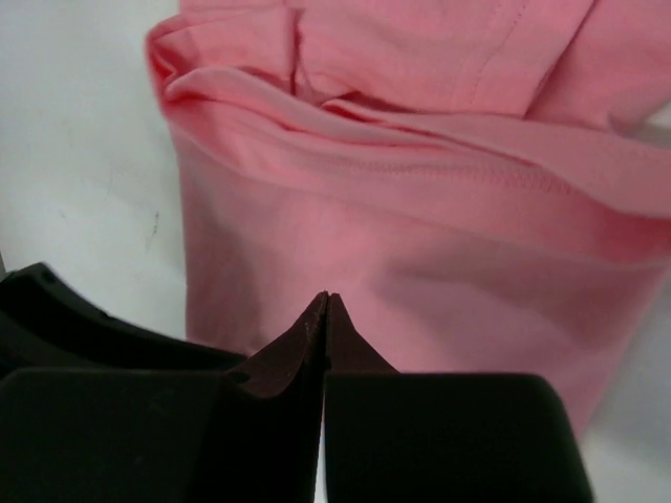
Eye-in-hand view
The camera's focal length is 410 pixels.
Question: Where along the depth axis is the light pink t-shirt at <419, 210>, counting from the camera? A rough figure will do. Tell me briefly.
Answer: 16 cm, roughly.

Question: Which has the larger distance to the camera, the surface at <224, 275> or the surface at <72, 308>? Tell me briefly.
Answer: the surface at <224, 275>

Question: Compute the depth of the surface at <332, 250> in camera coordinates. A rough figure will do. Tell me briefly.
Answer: Depth: 20 cm.

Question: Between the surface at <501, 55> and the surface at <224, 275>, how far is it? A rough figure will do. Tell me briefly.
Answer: About 19 cm, straight-line.

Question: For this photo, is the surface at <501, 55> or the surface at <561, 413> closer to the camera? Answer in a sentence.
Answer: It's the surface at <561, 413>.

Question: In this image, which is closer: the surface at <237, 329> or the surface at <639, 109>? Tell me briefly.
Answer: Should be the surface at <639, 109>.

